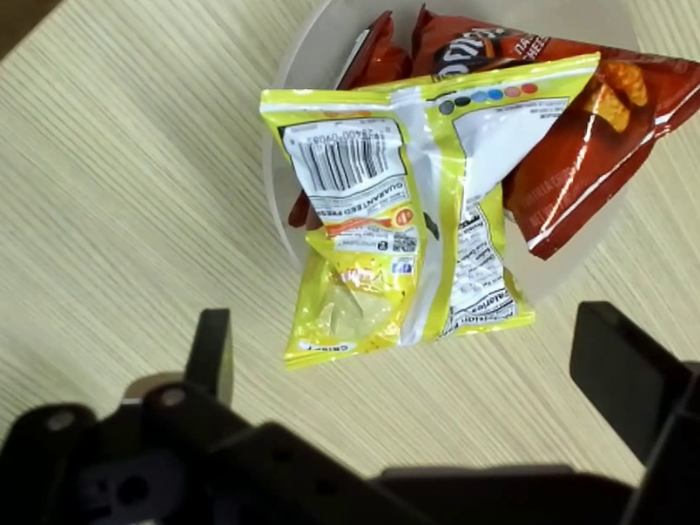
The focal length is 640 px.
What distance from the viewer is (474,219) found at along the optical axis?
26.7cm

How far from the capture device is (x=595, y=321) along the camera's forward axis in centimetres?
15.6

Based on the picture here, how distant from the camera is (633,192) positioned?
47.0 centimetres

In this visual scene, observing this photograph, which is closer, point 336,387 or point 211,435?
point 211,435

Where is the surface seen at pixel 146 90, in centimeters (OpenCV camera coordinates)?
(-11.0, -9.3, 33.5)

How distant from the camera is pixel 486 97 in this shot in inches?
9.57

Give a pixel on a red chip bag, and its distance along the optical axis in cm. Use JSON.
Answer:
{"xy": [600, 161], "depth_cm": 28.0}

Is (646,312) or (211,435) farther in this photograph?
(646,312)

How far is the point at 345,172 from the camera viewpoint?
0.25 m

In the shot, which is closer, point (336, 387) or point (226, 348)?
point (226, 348)

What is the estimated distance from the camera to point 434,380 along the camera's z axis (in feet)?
1.55

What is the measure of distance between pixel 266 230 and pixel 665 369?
0.28 meters

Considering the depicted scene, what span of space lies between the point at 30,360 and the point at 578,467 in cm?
44.1

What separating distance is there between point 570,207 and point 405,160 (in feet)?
0.27

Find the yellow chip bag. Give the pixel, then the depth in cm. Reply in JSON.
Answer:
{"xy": [365, 258], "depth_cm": 27.4}

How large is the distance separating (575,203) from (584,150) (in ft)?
0.07

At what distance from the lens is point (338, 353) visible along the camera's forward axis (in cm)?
29.7

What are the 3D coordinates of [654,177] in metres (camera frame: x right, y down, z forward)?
(0.210, -0.059, 0.471)

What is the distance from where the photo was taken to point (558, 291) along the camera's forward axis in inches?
18.89
